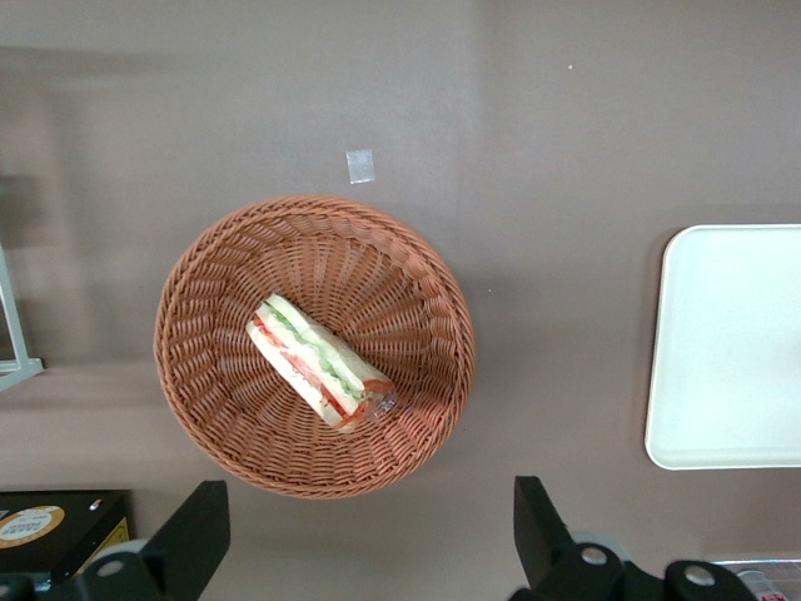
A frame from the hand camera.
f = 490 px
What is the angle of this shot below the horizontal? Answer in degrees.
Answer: 79°
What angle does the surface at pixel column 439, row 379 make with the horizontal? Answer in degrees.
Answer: 61°
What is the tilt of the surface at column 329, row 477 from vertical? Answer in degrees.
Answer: 28°
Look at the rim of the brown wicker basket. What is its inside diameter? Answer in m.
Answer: 0.276 m
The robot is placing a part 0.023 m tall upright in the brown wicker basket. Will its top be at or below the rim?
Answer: Yes
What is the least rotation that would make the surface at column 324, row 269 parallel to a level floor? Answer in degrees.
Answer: 5°
